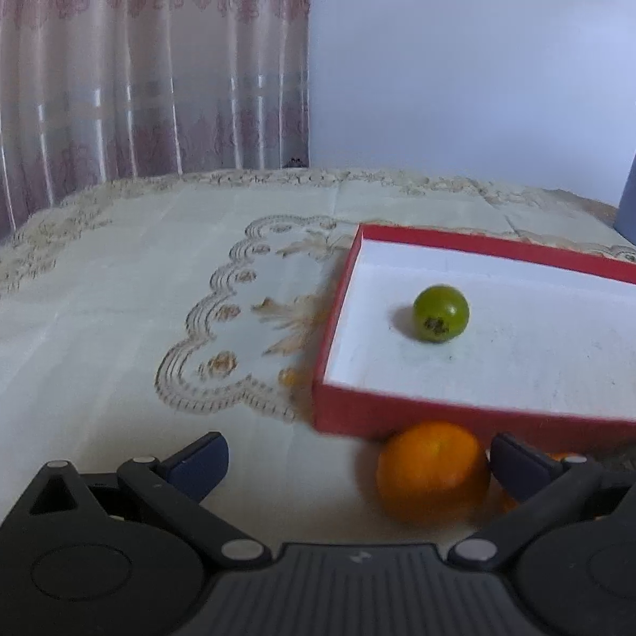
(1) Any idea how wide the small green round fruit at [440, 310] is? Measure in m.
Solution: About 0.033 m
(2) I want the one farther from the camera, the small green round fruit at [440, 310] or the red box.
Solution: The red box
